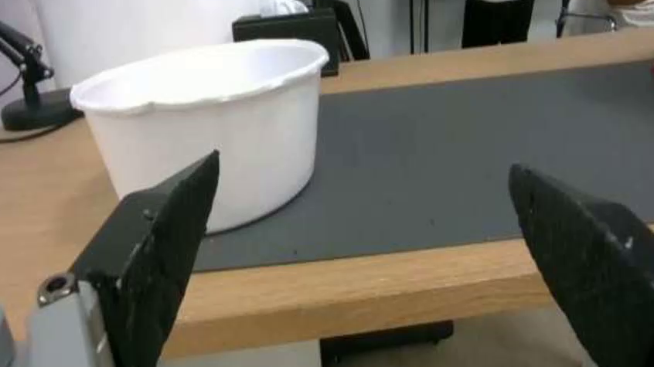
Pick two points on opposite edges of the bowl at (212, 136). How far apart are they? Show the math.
Physical span ≈ 18.5 cm
Edge pixels: (105, 166), (318, 108)
Span in the image = sqrt((318 - 105)^2 + (166 - 108)^2) = 221 px
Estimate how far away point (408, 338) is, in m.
1.27
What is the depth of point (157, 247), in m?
0.09
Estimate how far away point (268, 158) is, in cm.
31.4
